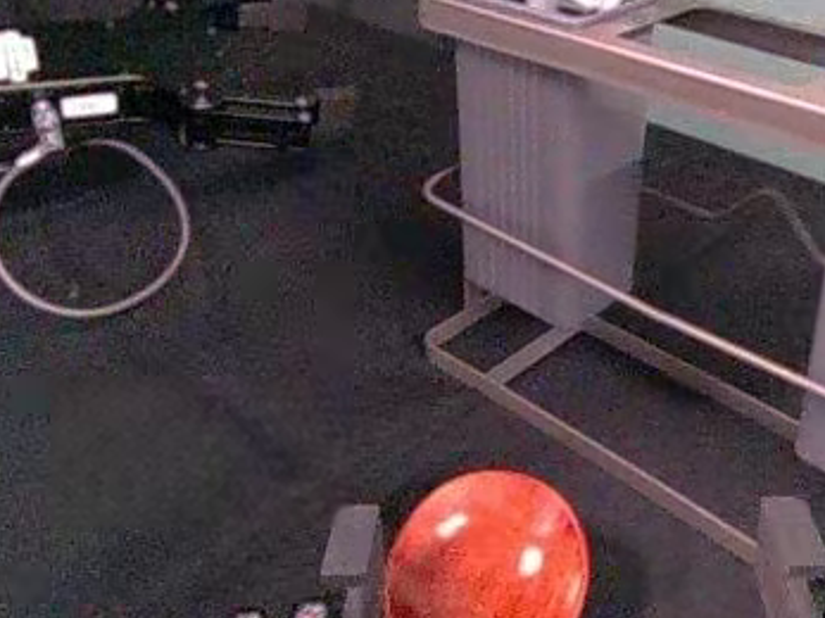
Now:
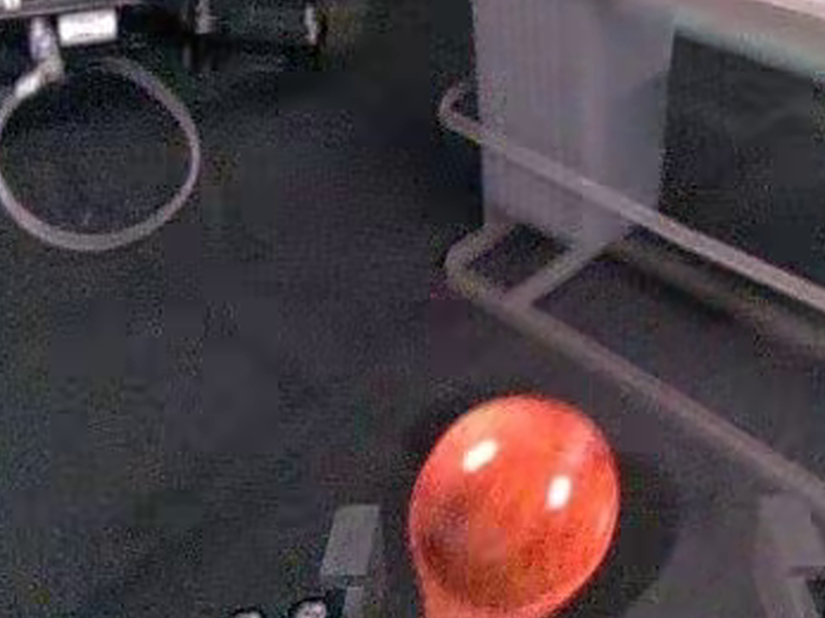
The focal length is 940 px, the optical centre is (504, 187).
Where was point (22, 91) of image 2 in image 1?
[22, 164]
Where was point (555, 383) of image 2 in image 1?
[527, 460]
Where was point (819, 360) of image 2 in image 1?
[783, 438]
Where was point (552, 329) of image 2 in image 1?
[526, 407]
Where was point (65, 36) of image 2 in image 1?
[66, 114]
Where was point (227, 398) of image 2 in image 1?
[206, 467]
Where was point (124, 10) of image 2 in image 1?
[125, 92]
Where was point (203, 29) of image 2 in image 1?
[200, 105]
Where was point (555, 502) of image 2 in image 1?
[526, 571]
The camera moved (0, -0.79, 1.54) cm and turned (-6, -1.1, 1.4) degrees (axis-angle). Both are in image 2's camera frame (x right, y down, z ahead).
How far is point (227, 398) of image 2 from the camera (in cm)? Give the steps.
Match in image 1: (206, 467)
Lens distortion: small
Corrected for the turn = (206, 467) rotated by (6, 1.1, -1.4) degrees = (239, 368)
Disparity in y = 368 − 398 = -30 px
Pixels from centre = 368 − 187 = 181 px
Depth = (focal length × move down − pixels from centre × move ahead) ÷ disparity = (940 × (-0.79) − 181 × 1.54) ÷ (-30) = (-742.6 − 278.74) ÷ (-30) = -1021.34 ÷ (-30) = 34.0 cm
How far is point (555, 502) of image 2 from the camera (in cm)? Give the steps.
Match in image 1: (526, 571)
Lens distortion: small
Corrected for the turn = (526, 571) rotated by (6, 1.1, -1.4) degrees = (551, 460)
Disparity in y = 460 − 502 = -42 px
Pixels from centre = 460 − 187 = 273 px
Depth = (focal length × move down − pixels from centre × move ahead) ÷ disparity = (940 × (-0.79) − 273 × 1.54) ÷ (-42) = (-742.6 − 420.42) ÷ (-42) = -1163.02 ÷ (-42) = 27.7 cm
